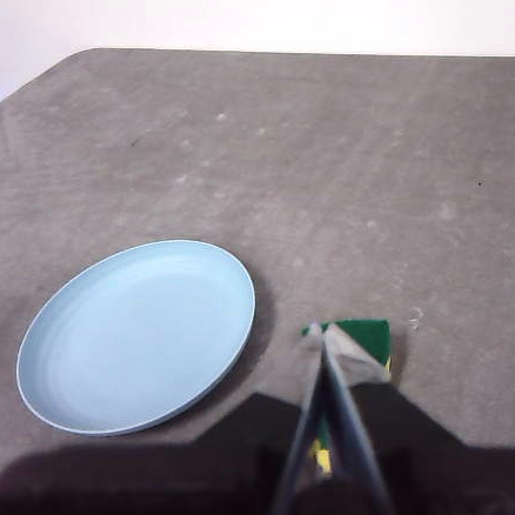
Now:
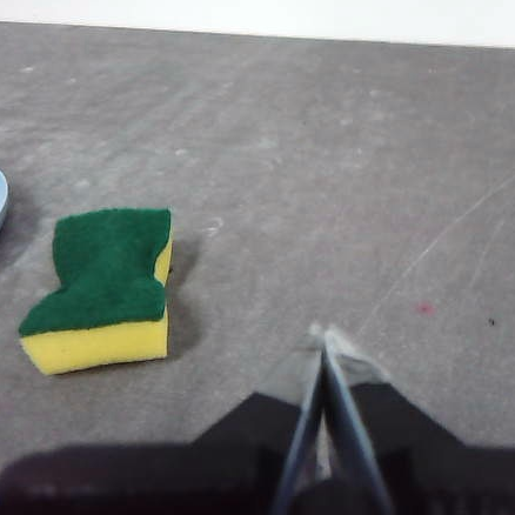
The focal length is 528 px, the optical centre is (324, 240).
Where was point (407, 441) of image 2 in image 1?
on the gripper
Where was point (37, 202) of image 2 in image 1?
[267, 284]
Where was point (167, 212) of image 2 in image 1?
[385, 323]
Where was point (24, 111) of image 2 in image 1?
[231, 172]
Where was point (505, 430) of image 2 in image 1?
out of view
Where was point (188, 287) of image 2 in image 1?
[406, 388]
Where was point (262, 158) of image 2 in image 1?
[446, 232]
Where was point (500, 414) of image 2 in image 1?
out of view
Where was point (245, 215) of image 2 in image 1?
[440, 305]
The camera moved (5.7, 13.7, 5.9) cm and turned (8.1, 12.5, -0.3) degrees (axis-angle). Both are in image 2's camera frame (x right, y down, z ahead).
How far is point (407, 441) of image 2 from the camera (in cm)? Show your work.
Same point in image 1: it moves with the camera, so can't triangulate
Depth by eye ≈ 8.0 cm
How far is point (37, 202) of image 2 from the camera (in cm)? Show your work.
Same point in image 1: (267, 284)
Lens distortion: small
Corrected for the turn = (267, 284) rotated by (-8.1, -12.5, 0.3) degrees = (142, 364)
Disparity in y = 364 - 202 = 162 px
Pixels from centre = 364 - 240 = 124 px
Depth = (focal length * move down - pixels from centre * move ahead) / disparity = (528 * 13.7 - 124 * 5.9) / 162 = (7233.6 - 731.6) / 162 = 6502 / 162 = 40.1 cm
